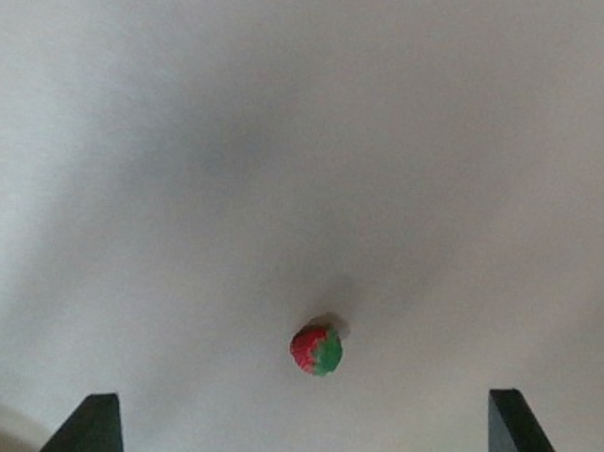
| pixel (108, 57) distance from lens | 31.6 cm |
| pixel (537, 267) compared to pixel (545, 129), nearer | pixel (545, 129) |
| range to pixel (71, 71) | 32.1 cm |
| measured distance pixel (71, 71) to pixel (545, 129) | 25.5 cm |
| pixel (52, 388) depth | 48.7 cm |
